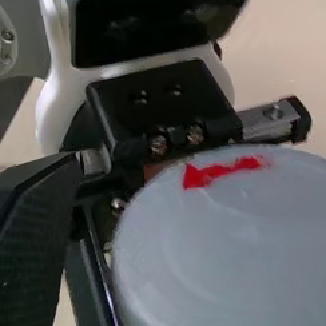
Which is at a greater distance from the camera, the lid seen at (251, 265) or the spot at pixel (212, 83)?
That would be the spot at pixel (212, 83).
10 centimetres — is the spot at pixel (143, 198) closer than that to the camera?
Yep
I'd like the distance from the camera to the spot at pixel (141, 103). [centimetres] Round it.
It's about 13 centimetres away.
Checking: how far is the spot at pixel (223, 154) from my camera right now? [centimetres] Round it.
Its depth is about 9 centimetres.
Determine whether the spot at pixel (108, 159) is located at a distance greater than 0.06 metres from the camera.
Yep
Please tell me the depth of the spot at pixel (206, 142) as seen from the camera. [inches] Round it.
Approximately 5 inches.
